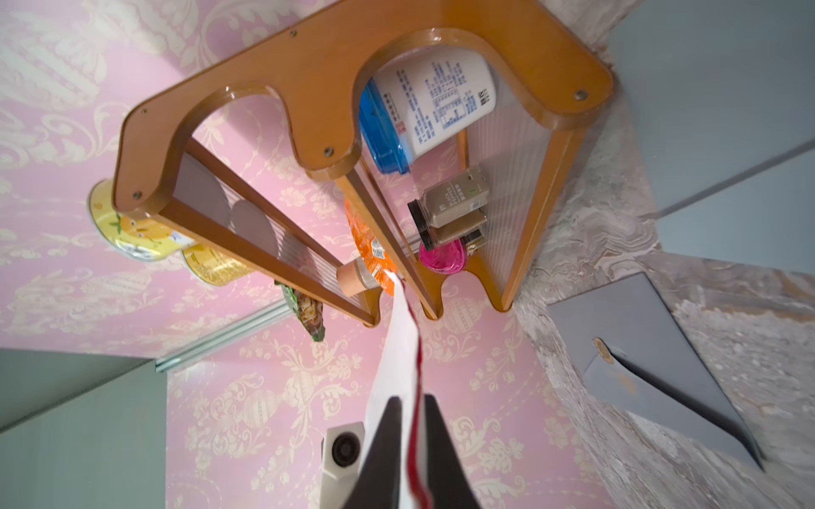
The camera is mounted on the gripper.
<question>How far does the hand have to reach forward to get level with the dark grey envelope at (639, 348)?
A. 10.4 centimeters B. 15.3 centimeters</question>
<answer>A. 10.4 centimeters</answer>
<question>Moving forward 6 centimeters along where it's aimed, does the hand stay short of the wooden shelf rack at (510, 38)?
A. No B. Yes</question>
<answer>B. Yes</answer>
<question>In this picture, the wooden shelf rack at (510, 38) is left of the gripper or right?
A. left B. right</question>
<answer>B. right</answer>
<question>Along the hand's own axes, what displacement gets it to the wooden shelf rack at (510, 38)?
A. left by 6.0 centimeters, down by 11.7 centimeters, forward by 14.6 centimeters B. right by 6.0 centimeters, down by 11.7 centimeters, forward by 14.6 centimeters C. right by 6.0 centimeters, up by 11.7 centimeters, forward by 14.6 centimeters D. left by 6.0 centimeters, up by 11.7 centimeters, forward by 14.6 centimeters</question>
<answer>C. right by 6.0 centimeters, up by 11.7 centimeters, forward by 14.6 centimeters</answer>
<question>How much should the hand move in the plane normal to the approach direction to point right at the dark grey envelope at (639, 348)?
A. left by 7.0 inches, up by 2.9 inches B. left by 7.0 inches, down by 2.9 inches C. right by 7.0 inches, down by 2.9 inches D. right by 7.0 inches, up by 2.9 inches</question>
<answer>C. right by 7.0 inches, down by 2.9 inches</answer>
